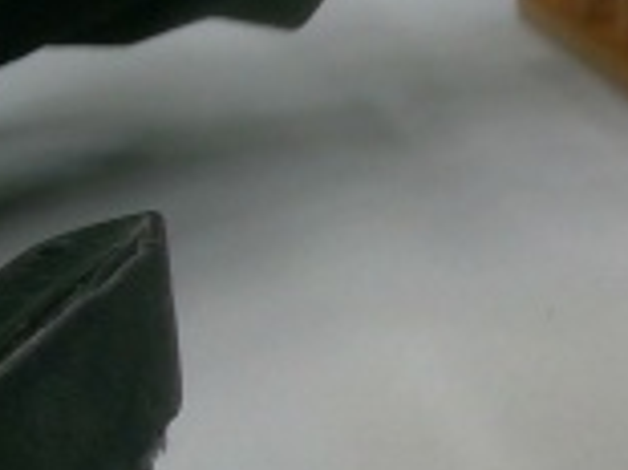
camera to the point at <427, 415> distance pls
In inches, please. Roughly is fine.
Answer:
~10 in
Work out which of the point at <70, 314> and the point at <253, 91> is closer to the camera.
Answer:
the point at <70, 314>
which is deeper the point at <241, 168> or the point at <220, 70>
Answer:
the point at <220, 70>
Say the depth of the point at <46, 139>. In inches, please. Roughly is fine.
Answer:
~16 in
how far the point at <241, 168> from the point at <427, 415>
In inches, please. Roughly is fine.
Answer:
~6 in
Estimate the distance between the camera and the point at <480, 87>. In inches, please. Roughly is fine.
Answer:
~15 in
How far does the point at <46, 139> sit from the point at <480, 87>? In inches, please. Roughly is fine.
Answer:
~7 in
